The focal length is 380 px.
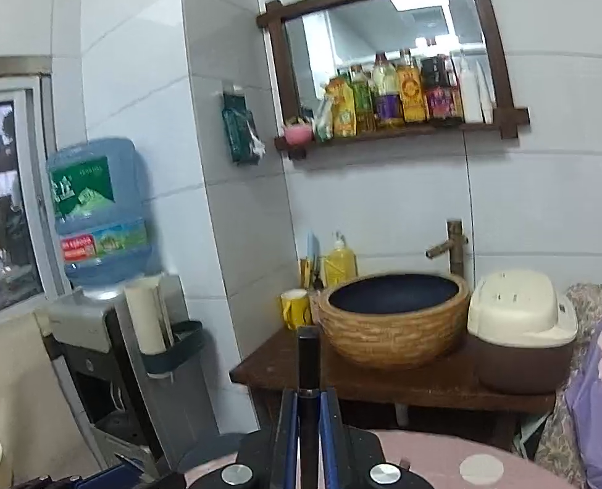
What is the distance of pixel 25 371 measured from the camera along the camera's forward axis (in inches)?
33.24

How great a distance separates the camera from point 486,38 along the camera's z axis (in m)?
0.87

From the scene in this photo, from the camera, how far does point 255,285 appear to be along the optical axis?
42.88 inches

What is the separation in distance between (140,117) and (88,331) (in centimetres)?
60.0

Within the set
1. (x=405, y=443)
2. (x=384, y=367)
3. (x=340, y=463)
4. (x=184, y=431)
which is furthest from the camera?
(x=184, y=431)

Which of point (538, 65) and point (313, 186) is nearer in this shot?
point (538, 65)

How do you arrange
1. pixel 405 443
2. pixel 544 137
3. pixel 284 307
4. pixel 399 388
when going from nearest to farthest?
pixel 405 443 → pixel 399 388 → pixel 544 137 → pixel 284 307

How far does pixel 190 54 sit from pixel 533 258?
1.10m

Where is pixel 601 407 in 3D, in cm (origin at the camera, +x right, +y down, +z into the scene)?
(57.6, 28.1, 50.2)

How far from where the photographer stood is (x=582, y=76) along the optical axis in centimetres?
78.5

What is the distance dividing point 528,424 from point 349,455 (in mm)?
803

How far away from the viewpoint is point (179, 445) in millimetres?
957

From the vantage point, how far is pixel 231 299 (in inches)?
38.85

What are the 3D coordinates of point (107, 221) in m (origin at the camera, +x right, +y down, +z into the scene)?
(-0.480, -0.072, 0.863)

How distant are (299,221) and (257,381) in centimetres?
57.9

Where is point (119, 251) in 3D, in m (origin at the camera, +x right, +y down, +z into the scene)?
(-0.458, 0.005, 0.885)

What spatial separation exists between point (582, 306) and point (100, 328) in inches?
46.27

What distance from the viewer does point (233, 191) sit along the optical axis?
1.03 m

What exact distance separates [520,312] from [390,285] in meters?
0.50

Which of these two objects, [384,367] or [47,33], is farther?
[47,33]

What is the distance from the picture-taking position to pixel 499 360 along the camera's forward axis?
61.1cm

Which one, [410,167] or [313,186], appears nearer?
[410,167]

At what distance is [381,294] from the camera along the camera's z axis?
3.469 feet
